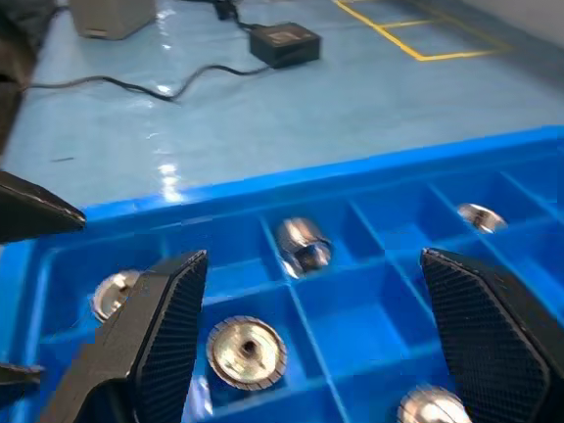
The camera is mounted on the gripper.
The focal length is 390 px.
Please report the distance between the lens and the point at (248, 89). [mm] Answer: 433 mm from the camera.
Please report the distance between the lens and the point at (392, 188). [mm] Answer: 249 mm from the camera.
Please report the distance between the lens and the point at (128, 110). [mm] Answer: 391 mm from the camera.
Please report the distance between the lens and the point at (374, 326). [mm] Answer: 209 mm from the camera.
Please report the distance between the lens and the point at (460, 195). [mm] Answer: 271 mm from the camera.
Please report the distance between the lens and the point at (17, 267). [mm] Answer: 163 mm from the camera.
